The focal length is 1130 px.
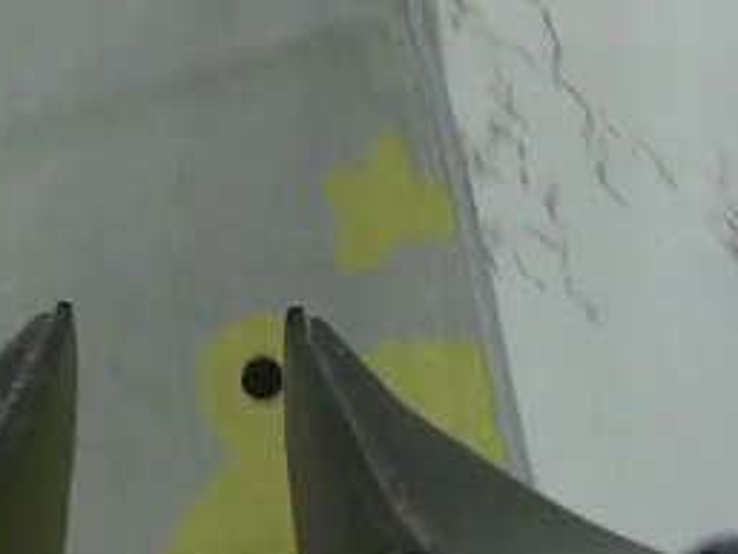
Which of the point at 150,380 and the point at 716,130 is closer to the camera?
the point at 716,130

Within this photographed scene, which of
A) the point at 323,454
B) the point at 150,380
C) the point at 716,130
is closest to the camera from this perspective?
the point at 323,454

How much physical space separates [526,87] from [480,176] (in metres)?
0.029

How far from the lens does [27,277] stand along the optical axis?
38.6cm

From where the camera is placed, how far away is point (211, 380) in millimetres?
364

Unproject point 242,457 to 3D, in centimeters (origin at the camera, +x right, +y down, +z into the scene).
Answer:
(-4.1, 5.7, 36.0)

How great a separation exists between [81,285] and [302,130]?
9.4cm

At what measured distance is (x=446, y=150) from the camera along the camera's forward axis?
1.136ft

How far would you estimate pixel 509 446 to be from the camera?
0.337 meters

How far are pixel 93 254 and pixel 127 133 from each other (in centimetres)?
4.3

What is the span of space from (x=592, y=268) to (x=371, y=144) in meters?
0.075

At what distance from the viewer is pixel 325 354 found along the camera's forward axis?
5.01 inches

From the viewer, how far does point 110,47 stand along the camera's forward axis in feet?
1.248

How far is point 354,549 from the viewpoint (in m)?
0.087

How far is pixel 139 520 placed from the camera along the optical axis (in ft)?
1.212

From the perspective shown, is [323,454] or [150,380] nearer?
[323,454]

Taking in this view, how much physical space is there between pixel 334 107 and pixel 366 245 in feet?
0.148

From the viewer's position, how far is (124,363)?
0.373 m

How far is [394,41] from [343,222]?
5.9 cm

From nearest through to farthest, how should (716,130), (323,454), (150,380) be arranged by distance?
(323,454) < (716,130) < (150,380)

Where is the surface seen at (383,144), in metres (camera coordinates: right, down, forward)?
(0.004, -0.041, 0.352)

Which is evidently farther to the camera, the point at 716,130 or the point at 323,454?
the point at 716,130

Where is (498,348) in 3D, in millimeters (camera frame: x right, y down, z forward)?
(36, 20, 340)
